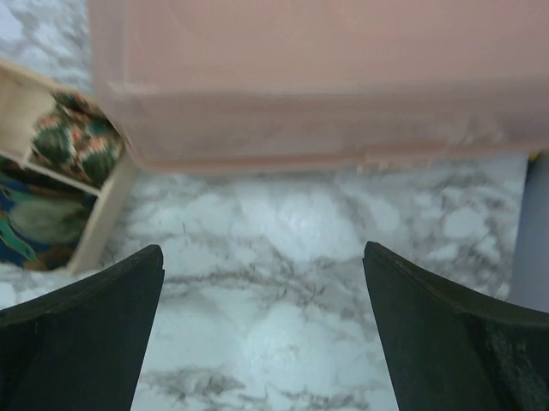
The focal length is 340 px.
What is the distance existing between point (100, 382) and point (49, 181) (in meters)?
0.257

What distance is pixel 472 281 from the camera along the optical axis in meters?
0.406

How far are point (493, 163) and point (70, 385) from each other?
47.7 cm

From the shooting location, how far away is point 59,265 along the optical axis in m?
0.291

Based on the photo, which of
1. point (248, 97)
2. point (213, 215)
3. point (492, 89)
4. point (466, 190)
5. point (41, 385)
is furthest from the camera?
point (466, 190)

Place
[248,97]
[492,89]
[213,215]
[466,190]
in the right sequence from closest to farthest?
[248,97] < [492,89] < [213,215] < [466,190]

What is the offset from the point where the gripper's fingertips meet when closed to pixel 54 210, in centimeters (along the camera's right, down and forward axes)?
(-17.5, -1.7, 12.2)

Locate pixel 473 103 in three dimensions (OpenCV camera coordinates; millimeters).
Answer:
(131, -69, 222)

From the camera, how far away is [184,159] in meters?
0.269

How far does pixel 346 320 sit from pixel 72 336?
1.119 ft

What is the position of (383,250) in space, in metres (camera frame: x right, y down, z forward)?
(0.042, 0.017, 0.131)

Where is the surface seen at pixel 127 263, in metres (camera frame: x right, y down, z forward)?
(-0.054, 0.020, 0.120)

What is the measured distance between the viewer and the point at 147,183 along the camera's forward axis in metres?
0.366

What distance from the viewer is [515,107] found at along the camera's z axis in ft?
0.766

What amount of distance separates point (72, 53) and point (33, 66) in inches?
1.62

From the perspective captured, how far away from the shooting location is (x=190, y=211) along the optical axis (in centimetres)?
37.0

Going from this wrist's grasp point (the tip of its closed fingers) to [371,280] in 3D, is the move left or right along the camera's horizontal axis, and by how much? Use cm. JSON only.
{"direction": "right", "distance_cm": 4.5}

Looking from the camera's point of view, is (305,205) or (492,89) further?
(305,205)

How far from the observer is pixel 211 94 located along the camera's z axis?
0.185m

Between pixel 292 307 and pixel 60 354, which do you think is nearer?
pixel 60 354

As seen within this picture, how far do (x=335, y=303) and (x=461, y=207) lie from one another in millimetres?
196

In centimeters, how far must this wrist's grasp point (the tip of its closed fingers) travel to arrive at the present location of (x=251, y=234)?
22.9

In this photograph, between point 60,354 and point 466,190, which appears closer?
point 60,354

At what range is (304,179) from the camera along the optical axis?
0.388 meters

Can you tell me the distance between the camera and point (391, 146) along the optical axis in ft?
0.859

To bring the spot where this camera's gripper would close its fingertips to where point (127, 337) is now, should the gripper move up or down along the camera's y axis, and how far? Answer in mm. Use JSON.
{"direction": "down", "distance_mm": 24}

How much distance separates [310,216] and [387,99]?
0.200 meters
